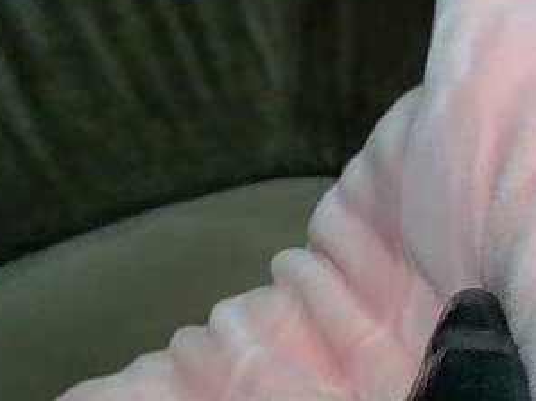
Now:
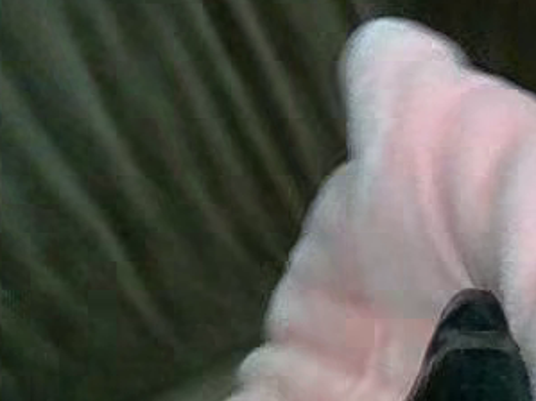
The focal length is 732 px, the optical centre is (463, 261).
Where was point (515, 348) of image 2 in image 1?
on the gripper
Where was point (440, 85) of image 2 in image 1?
moved
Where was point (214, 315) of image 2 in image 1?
[102, 164]
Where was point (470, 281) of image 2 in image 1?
moved
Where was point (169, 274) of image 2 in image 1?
[58, 112]
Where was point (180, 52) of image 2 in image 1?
out of view
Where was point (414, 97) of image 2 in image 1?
moved
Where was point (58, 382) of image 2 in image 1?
out of view
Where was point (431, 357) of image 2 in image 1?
on the gripper
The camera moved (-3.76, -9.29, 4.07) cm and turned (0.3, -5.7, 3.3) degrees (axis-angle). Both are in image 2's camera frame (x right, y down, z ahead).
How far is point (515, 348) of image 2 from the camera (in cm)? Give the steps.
In image 1: it moves with the camera, so can't triangulate
Estimated depth ≈ 7.8 cm
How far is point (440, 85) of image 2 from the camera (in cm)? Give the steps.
In image 1: it moved, so can't triangulate
Estimated depth ≈ 13.8 cm
